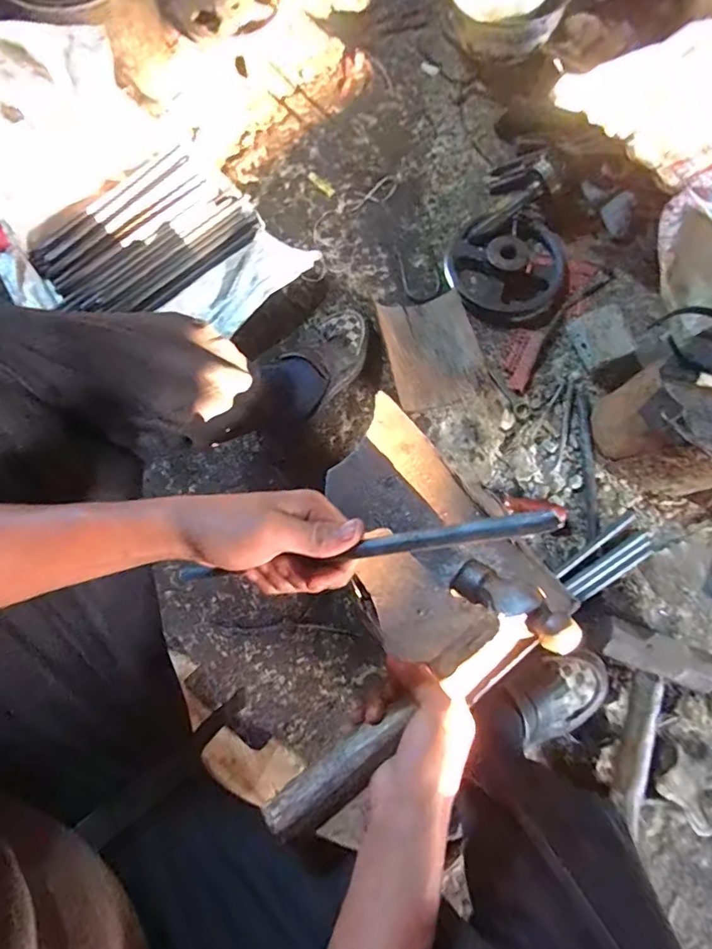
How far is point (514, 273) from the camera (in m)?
0.79
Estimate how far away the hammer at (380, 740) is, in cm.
39.3
